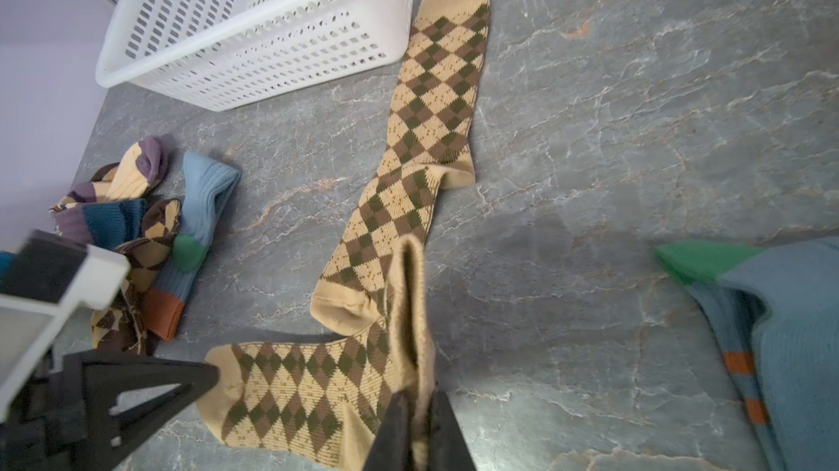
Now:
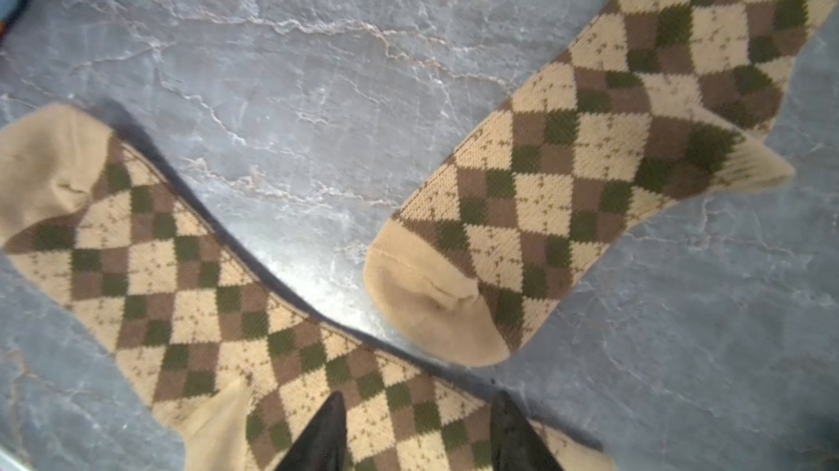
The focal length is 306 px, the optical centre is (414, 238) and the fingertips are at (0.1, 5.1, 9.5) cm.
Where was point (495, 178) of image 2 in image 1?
[362, 239]
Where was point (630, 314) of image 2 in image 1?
[473, 267]
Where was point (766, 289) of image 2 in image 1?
[537, 208]
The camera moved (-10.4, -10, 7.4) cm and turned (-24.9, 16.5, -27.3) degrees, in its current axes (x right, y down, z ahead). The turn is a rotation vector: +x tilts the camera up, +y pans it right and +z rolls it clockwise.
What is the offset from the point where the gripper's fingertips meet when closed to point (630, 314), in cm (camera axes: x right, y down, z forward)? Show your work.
Match in image 1: (473, 267)
Lens distortion: small
Corrected for the turn = (473, 267) rotated by (24.9, -16.5, 27.3) degrees = (399, 138)
Parallax in x = 399 - 630 = -231 px
Pixels from centre = 399 - 414 = -15 px
Depth = (focal length · move right - pixels from centre · move ahead) / parallax = (306 · (-10.4) - (-15) · 7.4) / (-231) = (-3182.4 - (-111)) / (-231) = -3071.4 / (-231) = 13.3 cm
Right of the camera ≈ 9.3 cm
Down from the camera ≈ 3.1 cm
From the fingertips = (right, down, depth) - fingertips = (9.3, 3.1, 13.3) - (0.1, 5.1, 9.5) = (9.2, -2.0, 3.8) cm
Would closing now pinch that exact spot? no
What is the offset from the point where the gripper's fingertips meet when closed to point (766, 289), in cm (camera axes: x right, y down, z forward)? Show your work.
Match in image 1: (537, 208)
Lens distortion: small
Corrected for the turn = (537, 208) rotated by (24.9, -16.5, 27.3) degrees = (484, 116)
Parallax in x = 484 - 766 = -282 px
Pixels from centre = 484 - 414 = 70 px
Depth = (focal length · move right - pixels from centre · move ahead) / parallax = (306 · (-10.4) - 70 · 7.4) / (-282) = (-3182.4 - 518) / (-282) = -3700.4 / (-282) = 13.1 cm
Right of the camera = (x - centre x) · depth / focal length = (766 - 414) · 13.1 / 306 = 15.1 cm
Down from the camera = (y - centre y) · depth / focal length = (289 - 238) · 13.1 / 306 = 2.2 cm
From the fingertips = (right, down, depth) - fingertips = (15.1, 2.2, 13.1) - (0.1, 5.1, 9.5) = (15.0, -2.9, 3.6) cm
Would closing now pinch that exact spot? no
